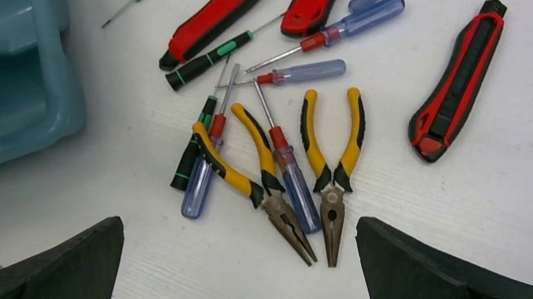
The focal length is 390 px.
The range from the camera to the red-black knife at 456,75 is 336 millimeters.
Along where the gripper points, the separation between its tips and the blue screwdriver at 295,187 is 138 millimeters.
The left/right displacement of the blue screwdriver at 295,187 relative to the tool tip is 51 millimeters right.
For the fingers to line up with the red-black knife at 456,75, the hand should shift 190 millimeters right.
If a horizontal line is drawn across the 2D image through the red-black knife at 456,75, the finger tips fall below it.
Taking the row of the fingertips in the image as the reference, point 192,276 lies below it.
